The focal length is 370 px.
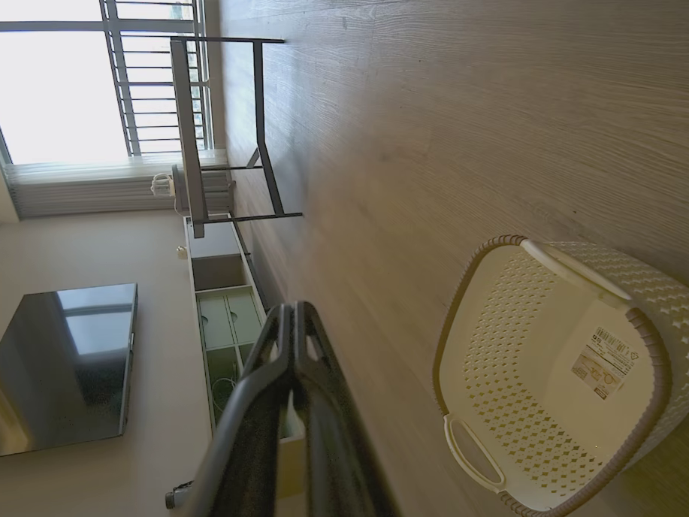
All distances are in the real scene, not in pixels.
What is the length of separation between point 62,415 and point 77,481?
0.970 ft

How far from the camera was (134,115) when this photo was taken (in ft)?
10.357

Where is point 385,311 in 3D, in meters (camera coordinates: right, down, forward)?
(0.106, 0.139, 1.011)

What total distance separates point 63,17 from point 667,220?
390.1cm

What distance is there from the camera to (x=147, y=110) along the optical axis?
3.183 meters

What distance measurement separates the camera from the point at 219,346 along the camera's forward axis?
161.6 centimetres

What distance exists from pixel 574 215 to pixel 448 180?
25.4cm

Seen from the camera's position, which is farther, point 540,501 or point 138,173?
point 138,173

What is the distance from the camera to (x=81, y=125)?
118.57 inches

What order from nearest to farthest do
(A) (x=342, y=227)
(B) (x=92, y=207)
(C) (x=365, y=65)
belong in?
(C) (x=365, y=65)
(A) (x=342, y=227)
(B) (x=92, y=207)

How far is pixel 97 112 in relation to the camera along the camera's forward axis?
9.910 feet

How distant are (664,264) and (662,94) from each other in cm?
17.4

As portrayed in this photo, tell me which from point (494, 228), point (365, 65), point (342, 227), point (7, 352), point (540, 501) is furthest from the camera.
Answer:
point (7, 352)

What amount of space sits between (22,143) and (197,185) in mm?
2886

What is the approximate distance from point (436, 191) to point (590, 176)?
0.299 metres

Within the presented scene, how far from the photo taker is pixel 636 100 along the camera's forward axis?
43.1cm

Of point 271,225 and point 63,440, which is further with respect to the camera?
point 271,225

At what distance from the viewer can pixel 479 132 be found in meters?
0.642

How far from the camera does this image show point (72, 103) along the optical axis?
2.905 meters

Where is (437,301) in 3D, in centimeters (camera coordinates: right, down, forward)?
(18.9, 8.9, 80.7)

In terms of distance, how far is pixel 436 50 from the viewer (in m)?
0.717

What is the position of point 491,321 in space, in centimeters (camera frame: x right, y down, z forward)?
(18.2, 7.9, 49.8)
